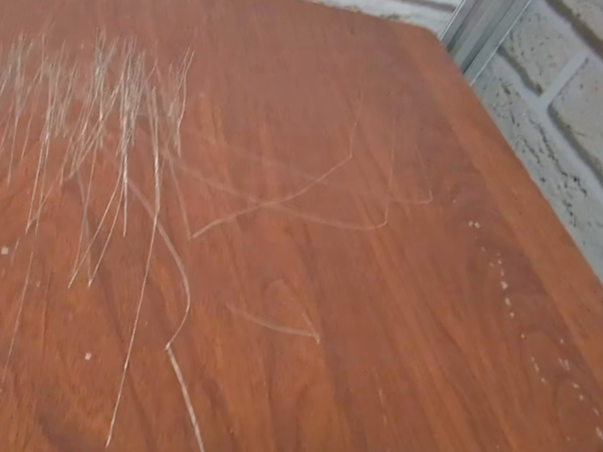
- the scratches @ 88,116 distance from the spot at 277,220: 11 cm
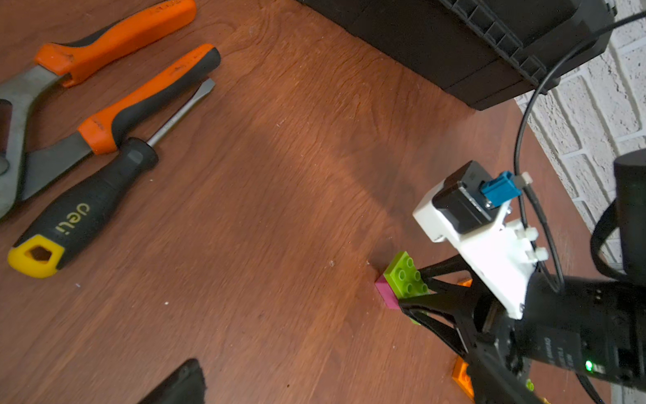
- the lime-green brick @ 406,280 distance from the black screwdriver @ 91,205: 25 cm
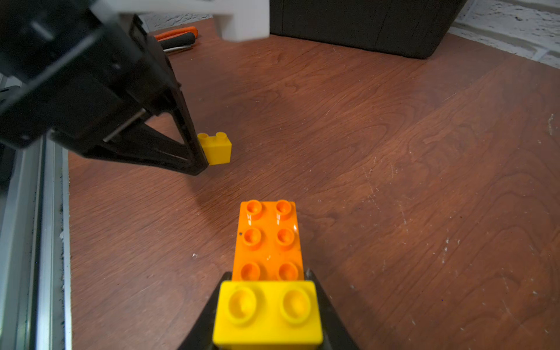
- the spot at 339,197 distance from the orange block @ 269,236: 11 cm
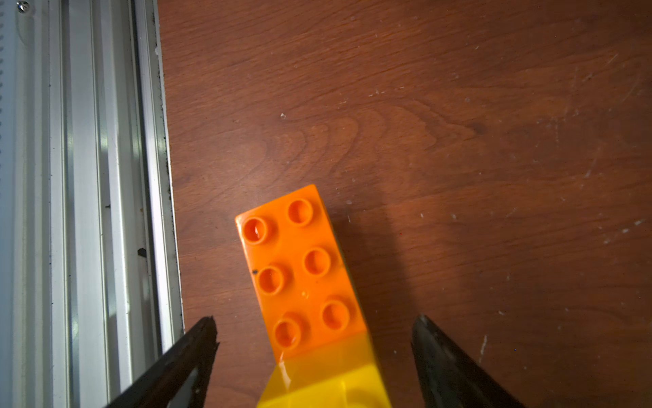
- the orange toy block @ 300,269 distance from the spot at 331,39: 14 cm
